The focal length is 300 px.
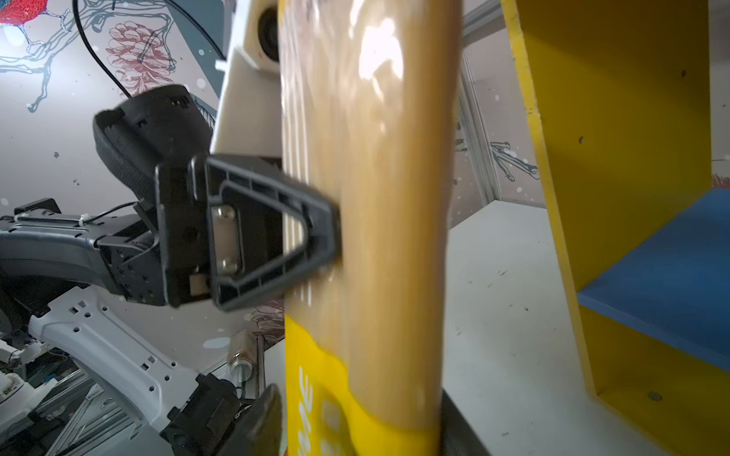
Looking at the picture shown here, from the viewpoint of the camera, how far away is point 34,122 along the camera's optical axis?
1.675 feet

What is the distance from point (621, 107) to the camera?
0.845 feet

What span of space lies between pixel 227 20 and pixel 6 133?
0.681 meters

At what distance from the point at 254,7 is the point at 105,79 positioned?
622 mm

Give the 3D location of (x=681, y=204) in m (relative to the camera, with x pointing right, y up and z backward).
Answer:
(0.319, 0.022, -0.312)

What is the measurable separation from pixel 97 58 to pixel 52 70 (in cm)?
7.8

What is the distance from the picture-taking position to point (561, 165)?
247mm

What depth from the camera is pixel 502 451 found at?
1.076 ft

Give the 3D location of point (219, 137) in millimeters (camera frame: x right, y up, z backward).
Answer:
(-69, 40, -137)

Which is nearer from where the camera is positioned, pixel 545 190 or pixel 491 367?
pixel 545 190

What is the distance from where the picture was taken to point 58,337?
1.050 ft

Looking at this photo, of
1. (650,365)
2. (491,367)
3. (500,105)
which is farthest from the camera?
(500,105)

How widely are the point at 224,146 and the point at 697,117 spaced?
16.42 inches

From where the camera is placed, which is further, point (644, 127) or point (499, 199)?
point (499, 199)

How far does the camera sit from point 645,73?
0.260m

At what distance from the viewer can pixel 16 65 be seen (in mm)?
488

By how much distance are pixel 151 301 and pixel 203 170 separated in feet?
0.525

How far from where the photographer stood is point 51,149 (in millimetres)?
526

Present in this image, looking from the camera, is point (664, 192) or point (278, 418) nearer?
point (278, 418)

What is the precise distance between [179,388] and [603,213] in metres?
0.507

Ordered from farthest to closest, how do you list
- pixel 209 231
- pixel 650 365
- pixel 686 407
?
1. pixel 650 365
2. pixel 686 407
3. pixel 209 231

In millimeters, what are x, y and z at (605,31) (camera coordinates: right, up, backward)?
(184, 142, -235)

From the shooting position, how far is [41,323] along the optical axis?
313 mm
